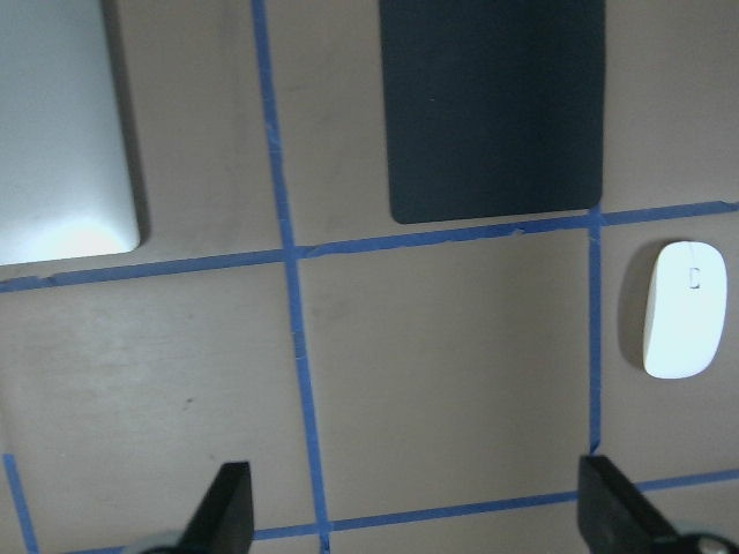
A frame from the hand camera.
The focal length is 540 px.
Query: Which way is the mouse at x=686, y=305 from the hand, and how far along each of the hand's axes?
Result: 23.2 cm to the right, 0.7 cm up, 26.0 cm forward
